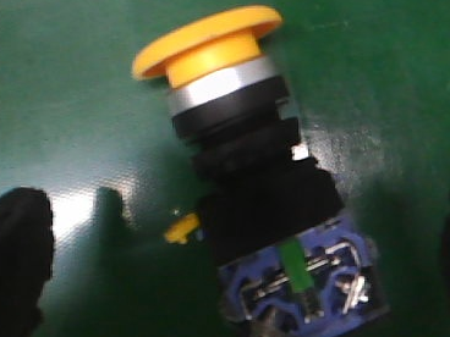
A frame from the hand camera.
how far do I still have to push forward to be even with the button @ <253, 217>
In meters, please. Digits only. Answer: 0.026
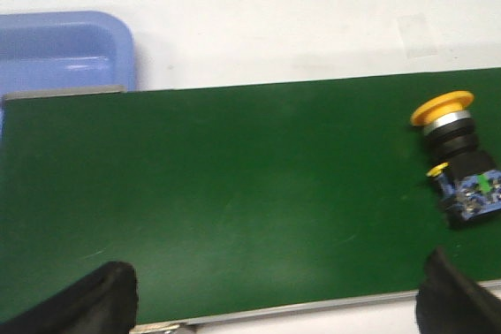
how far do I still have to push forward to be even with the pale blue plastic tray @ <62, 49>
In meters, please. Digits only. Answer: 0.284
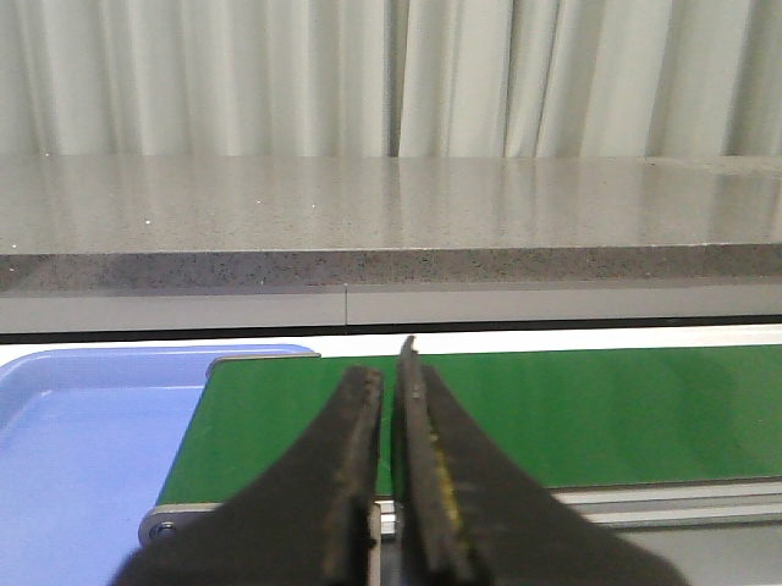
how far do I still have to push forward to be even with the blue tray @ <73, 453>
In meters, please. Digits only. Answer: 0.267
